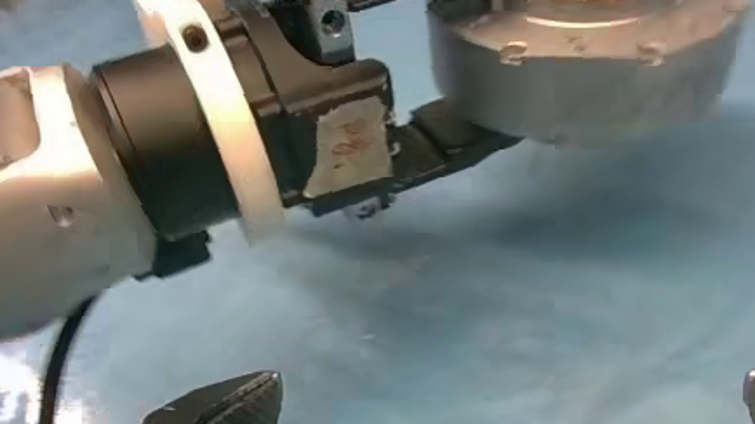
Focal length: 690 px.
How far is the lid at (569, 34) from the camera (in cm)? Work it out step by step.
True size ≈ 7.9 cm
Endpoints: (430, 34), (738, 34)
Size in the image = 738 - 430 = 308 px
Distance from the camera = focal length × true size / size in the image = 690 × 7.9 / 308 = 17.7 cm
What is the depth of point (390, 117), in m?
0.169
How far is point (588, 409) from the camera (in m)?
0.192
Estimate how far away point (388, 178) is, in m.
0.188
